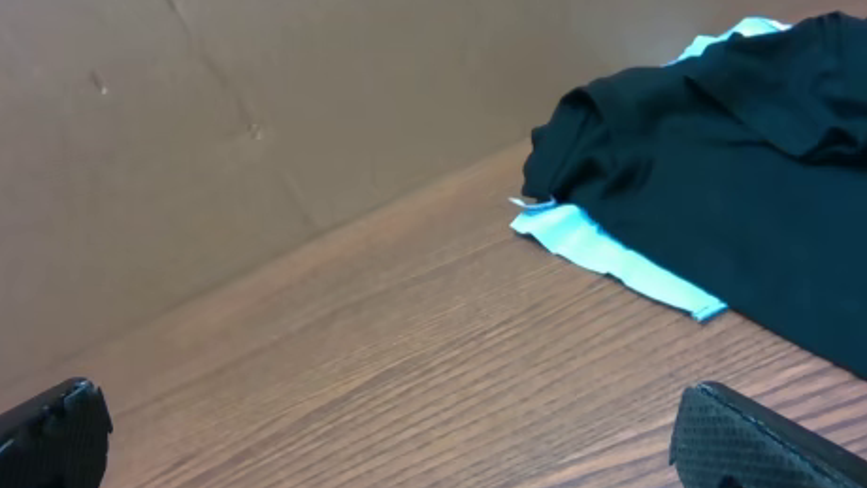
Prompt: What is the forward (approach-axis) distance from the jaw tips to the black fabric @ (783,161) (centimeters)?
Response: The black fabric @ (783,161): 26.9 centimeters.

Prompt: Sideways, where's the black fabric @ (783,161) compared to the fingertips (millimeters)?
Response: Roughly 234 millimeters right for the black fabric @ (783,161).

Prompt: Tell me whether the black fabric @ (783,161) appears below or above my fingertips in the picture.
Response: In the picture, the black fabric @ (783,161) is above the fingertips.

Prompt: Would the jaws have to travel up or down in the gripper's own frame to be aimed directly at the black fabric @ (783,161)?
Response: In the gripper's frame, the vertical direction toward the black fabric @ (783,161) is down.

